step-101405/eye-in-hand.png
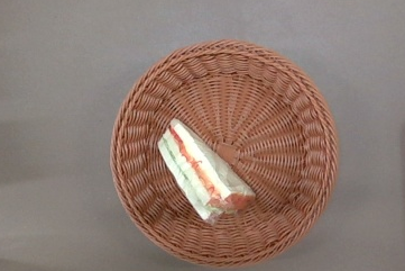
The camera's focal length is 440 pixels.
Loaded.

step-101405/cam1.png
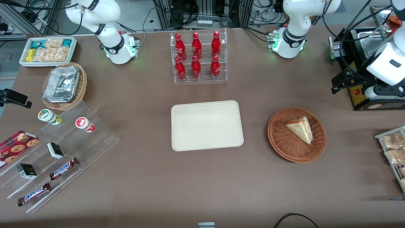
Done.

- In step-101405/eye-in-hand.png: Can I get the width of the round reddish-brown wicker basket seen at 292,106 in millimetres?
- roughly 292 mm
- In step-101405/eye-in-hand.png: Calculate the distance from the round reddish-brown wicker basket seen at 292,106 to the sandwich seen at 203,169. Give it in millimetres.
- roughly 157 mm
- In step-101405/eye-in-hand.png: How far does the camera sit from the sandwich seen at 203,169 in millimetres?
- roughly 519 mm
